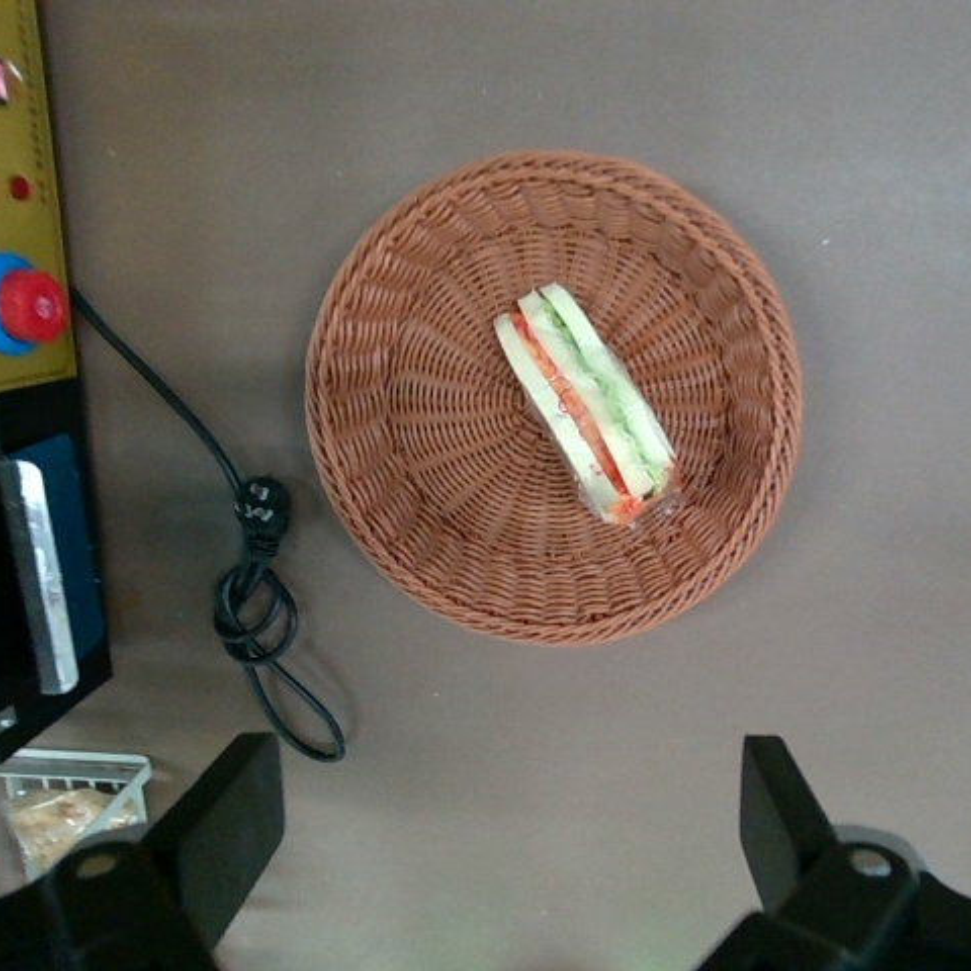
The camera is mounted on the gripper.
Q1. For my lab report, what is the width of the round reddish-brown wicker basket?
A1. about 11 in

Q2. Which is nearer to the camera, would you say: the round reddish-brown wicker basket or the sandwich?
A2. the sandwich

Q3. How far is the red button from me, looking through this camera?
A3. about 17 in

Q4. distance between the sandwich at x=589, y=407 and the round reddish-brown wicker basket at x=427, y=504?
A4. about 6 in

